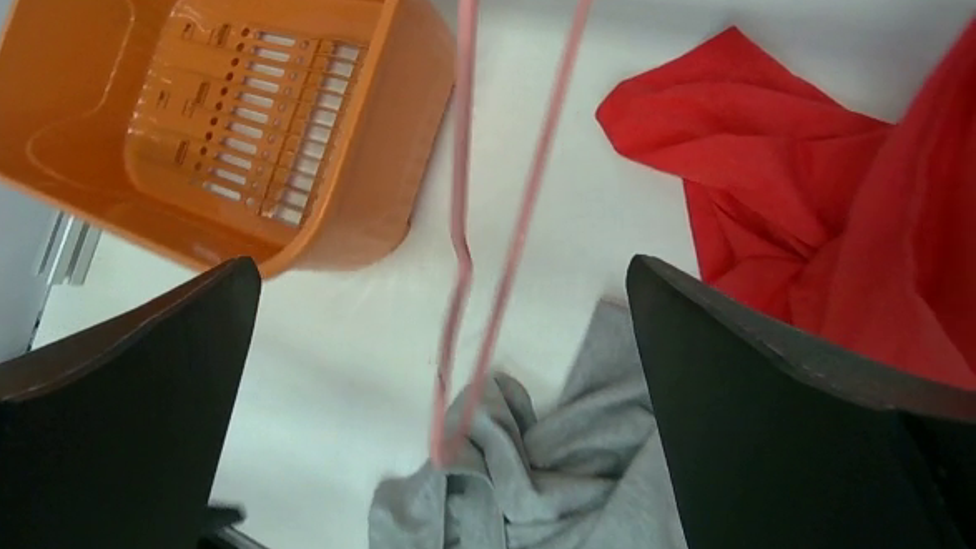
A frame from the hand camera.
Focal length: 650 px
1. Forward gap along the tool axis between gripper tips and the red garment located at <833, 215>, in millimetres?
173 mm
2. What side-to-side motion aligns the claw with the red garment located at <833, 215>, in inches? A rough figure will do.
10 in to the right
